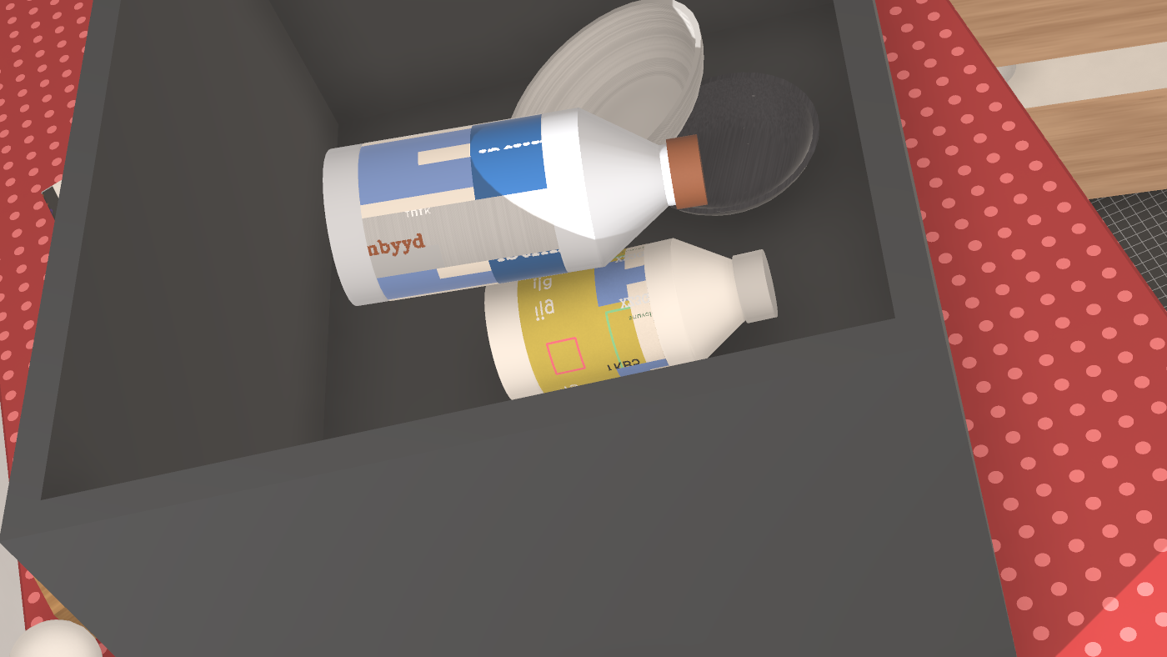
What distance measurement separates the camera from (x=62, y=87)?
42.81 inches

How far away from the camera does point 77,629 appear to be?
806 mm

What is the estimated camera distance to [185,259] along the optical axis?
75.4 cm

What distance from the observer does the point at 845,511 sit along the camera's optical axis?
23.66 inches

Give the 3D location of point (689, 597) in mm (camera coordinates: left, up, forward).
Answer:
(-36, -91, 638)

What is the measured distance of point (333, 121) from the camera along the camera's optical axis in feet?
3.240

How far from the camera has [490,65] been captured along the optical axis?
96.8 cm

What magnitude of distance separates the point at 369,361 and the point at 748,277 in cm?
19.7

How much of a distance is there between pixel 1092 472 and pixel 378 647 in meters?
0.295

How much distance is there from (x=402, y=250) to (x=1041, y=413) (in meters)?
0.271

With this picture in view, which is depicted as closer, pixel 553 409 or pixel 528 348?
pixel 553 409

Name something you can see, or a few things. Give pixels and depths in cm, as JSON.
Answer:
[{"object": "bowl", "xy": [750, 139], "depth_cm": 89.9}]

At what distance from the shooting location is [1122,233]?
1.922 meters

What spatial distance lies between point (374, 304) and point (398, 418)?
73 mm

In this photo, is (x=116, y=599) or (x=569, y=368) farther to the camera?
(x=569, y=368)

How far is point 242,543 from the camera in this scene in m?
0.599

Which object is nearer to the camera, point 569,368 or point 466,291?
point 569,368

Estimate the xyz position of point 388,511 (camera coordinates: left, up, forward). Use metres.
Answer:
(0.061, -0.057, 0.588)
